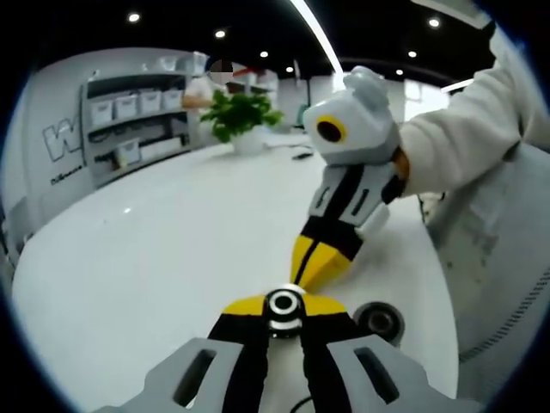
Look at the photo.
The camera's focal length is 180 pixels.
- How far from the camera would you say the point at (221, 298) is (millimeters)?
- 144 millimeters
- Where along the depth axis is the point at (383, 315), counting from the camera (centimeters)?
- 9.9 centimeters
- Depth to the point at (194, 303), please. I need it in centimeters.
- 13.6 centimeters
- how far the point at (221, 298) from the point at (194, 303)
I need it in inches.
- 1.0 inches
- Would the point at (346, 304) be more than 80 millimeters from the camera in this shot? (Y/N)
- Y
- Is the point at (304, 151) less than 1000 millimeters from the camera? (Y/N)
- Y
